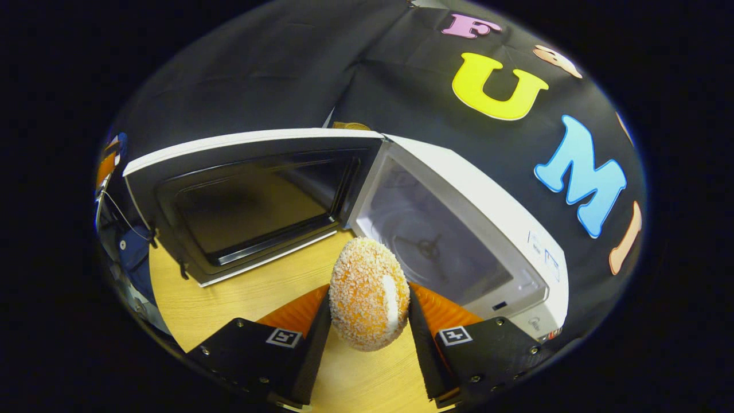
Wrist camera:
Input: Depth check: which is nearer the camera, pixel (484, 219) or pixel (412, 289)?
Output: Pixel (412, 289).
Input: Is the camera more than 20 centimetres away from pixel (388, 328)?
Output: No.
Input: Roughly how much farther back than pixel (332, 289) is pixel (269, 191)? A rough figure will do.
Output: 9 centimetres.
